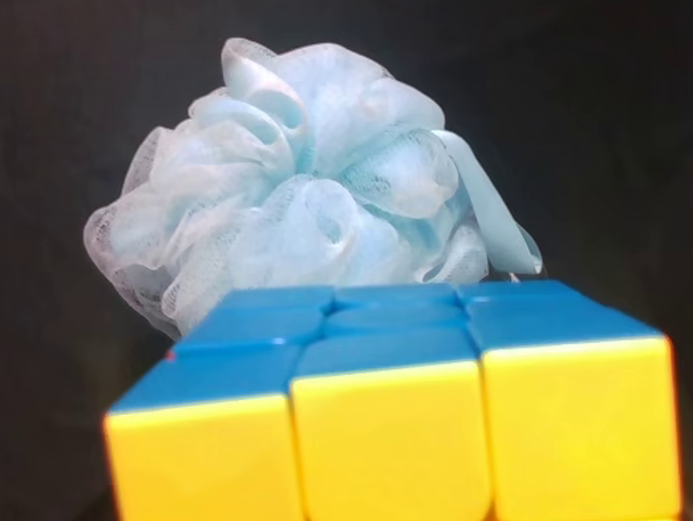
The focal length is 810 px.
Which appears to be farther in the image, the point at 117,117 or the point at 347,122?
the point at 117,117

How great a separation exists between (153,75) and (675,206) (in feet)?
0.88

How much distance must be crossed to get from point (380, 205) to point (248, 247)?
1.88 inches

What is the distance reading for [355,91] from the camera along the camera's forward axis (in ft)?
0.94

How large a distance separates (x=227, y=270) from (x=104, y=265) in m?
0.05

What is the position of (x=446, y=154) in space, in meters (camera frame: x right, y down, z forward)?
(0.037, -0.039, 0.297)

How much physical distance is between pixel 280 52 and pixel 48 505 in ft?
0.77

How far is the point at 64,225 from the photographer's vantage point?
36.1 cm

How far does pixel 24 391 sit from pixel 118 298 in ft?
0.17

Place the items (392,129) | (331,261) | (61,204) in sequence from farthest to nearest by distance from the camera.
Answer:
(61,204) > (392,129) > (331,261)

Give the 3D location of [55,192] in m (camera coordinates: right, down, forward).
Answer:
(-0.129, -0.030, 0.366)

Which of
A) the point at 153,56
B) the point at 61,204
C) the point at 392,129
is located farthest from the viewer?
the point at 153,56

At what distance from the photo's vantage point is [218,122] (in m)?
0.28

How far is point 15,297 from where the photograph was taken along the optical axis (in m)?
0.35

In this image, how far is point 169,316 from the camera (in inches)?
11.81

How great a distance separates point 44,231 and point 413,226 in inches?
6.75

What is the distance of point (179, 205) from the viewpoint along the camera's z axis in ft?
0.90

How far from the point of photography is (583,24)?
1.462ft

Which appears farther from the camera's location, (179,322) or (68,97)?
(68,97)

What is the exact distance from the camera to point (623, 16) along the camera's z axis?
45.2 centimetres

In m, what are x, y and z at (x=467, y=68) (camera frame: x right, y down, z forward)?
(0.064, -0.101, 0.424)

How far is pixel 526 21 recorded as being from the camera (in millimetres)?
441
